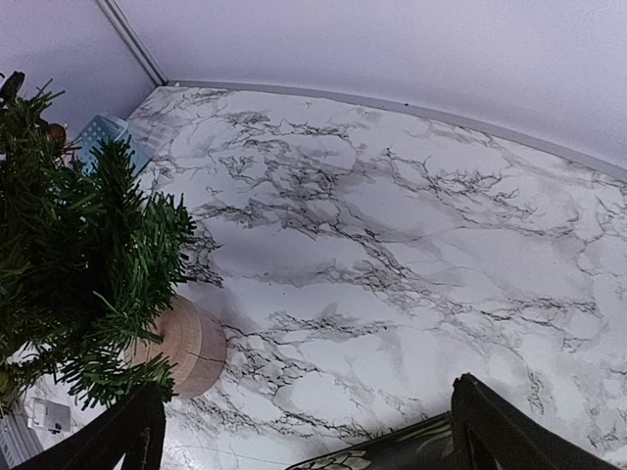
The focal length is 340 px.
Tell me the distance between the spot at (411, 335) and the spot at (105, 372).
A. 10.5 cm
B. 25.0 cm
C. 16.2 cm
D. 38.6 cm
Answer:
B
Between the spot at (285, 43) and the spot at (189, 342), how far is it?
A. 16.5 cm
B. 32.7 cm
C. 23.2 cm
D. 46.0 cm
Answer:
D
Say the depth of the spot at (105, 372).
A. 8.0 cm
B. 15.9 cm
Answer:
B
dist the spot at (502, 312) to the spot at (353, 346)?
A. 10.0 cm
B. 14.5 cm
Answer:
B
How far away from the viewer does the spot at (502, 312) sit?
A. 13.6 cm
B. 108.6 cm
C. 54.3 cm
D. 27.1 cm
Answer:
D
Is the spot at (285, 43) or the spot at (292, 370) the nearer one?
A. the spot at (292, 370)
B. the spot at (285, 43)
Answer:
A
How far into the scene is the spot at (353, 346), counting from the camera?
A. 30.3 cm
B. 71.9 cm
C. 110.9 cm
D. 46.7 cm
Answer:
A
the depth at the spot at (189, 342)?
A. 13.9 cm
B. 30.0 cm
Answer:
B
